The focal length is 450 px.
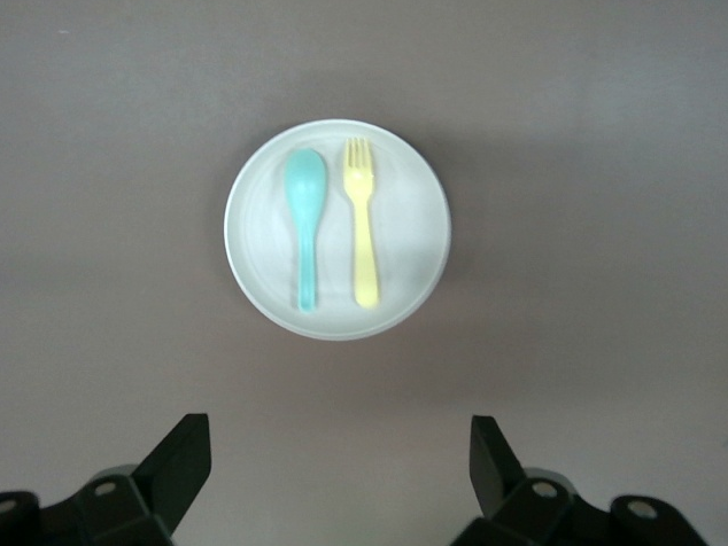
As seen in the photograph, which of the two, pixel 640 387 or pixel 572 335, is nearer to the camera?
pixel 572 335

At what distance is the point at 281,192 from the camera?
1.268 ft

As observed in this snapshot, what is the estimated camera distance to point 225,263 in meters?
0.405

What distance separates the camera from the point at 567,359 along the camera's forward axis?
47.5 centimetres

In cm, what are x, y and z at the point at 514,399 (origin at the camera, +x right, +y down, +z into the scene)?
(16.6, 13.9, 48.4)

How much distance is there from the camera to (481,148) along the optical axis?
396 mm

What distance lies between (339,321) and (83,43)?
12.03 inches

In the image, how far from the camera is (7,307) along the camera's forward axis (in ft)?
1.296

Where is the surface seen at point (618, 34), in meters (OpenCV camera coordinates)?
(0.219, -0.205, 0.378)

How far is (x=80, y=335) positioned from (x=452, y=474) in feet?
1.360

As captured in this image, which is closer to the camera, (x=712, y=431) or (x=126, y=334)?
(x=126, y=334)

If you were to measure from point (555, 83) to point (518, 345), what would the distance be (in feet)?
0.835

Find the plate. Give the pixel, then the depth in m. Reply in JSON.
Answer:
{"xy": [335, 228], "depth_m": 0.404}

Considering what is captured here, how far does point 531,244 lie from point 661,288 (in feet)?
0.524

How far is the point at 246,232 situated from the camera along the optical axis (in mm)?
394

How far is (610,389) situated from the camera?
0.494m

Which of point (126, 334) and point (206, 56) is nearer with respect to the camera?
point (206, 56)

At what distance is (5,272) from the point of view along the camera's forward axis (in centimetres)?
38.6
